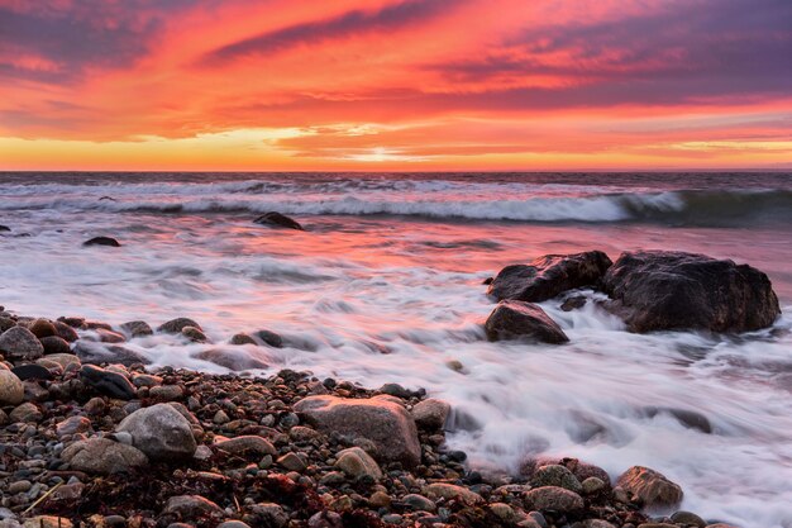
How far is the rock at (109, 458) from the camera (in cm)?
260.2
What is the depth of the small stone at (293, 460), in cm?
292.0
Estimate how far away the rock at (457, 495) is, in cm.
289.6
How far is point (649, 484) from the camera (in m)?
3.073
